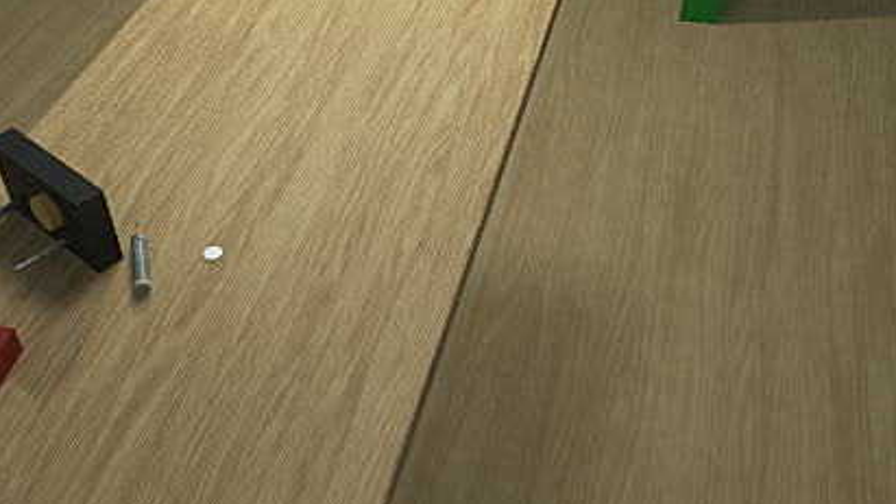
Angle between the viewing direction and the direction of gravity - 48°
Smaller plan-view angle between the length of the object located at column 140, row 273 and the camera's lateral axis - 75°
